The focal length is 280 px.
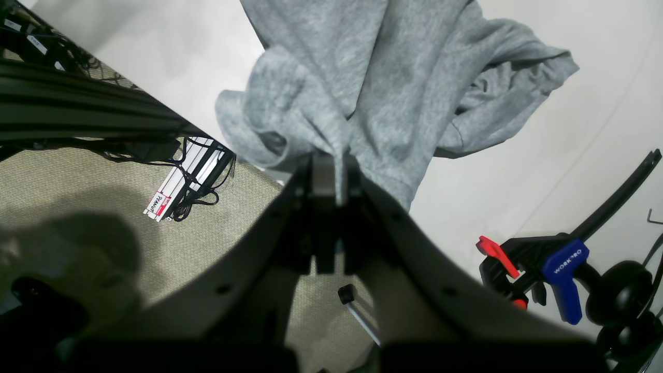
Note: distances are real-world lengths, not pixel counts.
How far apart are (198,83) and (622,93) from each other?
0.457 m

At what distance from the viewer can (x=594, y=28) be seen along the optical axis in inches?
11.66

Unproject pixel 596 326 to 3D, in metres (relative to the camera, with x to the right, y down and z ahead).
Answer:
(0.356, 0.187, 0.376)

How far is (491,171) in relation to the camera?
31.6cm

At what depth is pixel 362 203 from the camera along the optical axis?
94mm

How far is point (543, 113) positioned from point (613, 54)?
100 mm

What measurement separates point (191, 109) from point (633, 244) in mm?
546

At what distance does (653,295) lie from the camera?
367 mm

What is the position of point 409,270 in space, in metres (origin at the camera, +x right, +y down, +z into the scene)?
(0.017, 0.019, 0.064)

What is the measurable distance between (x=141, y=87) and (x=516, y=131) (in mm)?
384

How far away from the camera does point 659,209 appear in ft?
1.145

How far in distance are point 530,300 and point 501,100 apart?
0.252 m

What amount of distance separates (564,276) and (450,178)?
7.16 inches

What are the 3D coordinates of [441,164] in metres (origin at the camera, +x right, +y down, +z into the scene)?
(0.119, -0.025, 0.310)

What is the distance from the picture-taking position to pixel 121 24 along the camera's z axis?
26.0 centimetres

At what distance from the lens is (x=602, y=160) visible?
12.84 inches

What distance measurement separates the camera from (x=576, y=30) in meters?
0.295

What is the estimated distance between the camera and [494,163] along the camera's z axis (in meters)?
0.315
